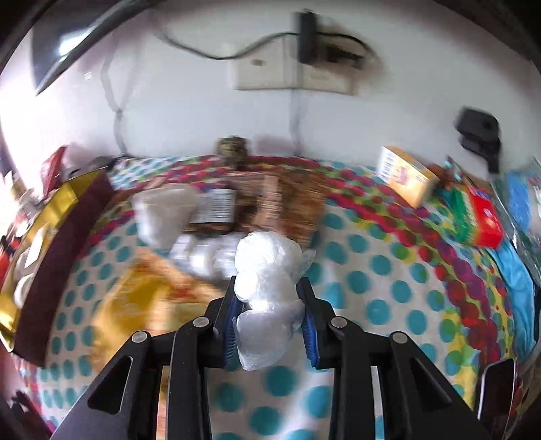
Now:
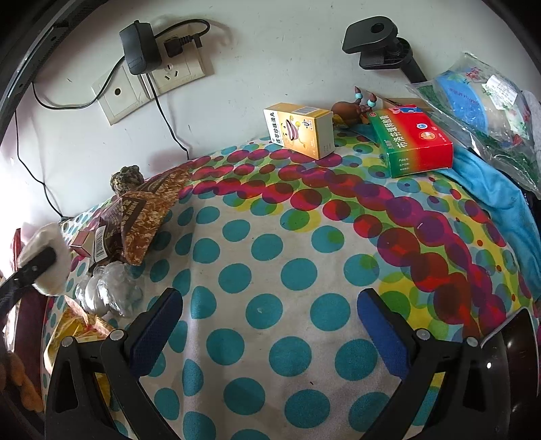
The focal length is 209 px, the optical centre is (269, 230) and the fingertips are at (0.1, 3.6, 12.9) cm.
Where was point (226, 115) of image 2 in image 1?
[348, 134]
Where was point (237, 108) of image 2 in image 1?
[358, 133]
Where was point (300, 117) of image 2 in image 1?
[416, 171]
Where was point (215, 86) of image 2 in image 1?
[351, 106]
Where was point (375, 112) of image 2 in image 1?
[458, 185]
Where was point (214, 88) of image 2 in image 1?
[349, 107]
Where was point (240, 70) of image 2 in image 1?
[376, 102]
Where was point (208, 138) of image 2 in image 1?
[322, 145]
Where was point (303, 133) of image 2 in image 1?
[412, 184]
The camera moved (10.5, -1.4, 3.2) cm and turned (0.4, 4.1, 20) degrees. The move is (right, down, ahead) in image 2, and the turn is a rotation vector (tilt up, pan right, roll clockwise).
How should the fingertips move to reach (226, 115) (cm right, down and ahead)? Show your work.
Same point in image 1: (348, 134)
Lens distortion: too large to triangulate
Depth by eye: about 25.9 cm
Right of the camera: about -6.1 cm
Down from the camera: about -16.2 cm
Offset = (right, down, depth) - fingertips = (-6.1, -16.2, 25.9) - (0.1, 3.6, 12.9) = (-6.2, -19.8, 13.0) cm
Between the fingers? no
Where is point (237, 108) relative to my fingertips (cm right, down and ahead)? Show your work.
Same point in image 1: (358, 133)
Lens distortion: too large to triangulate
Depth by eye: about 25.4 cm
Right of the camera: about -4.5 cm
Down from the camera: about -16.9 cm
Offset = (right, down, depth) - fingertips = (-4.5, -16.9, 25.4) - (0.1, 3.6, 12.9) = (-4.6, -20.5, 12.5) cm
Between the fingers? no
